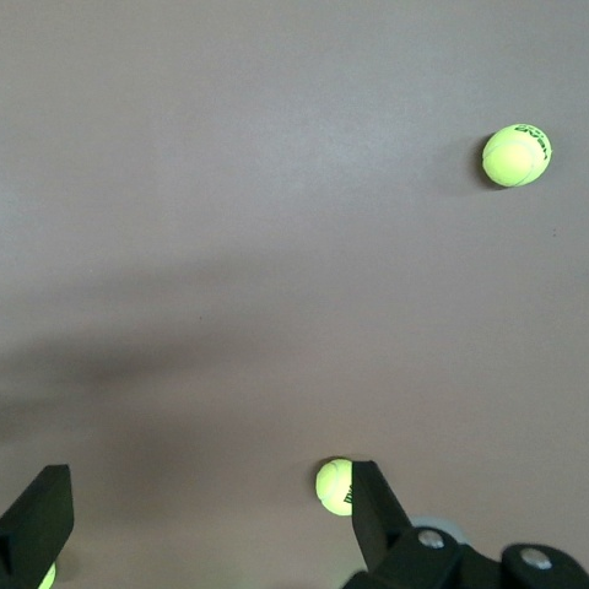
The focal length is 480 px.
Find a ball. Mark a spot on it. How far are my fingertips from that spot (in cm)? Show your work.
Where the fingertips would meet: at (212, 469), depth ~ 16.4 cm
Ball: at (517, 153), depth ~ 51.2 cm
Ahead = object depth - fingertip depth = 51.2 - 16.4 = 34.8 cm
Right of the fingertips ~ 30.9 cm
Down from the fingertips ~ -21.5 cm
Straight-line distance = sqrt(ahead**2 + right**2 + down**2) = sqrt(34.8**2 + 30.9**2 + (-21.5)**2) = 51.3 cm
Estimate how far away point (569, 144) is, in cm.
55.4
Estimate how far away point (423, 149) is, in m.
0.565
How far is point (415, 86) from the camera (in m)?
0.550
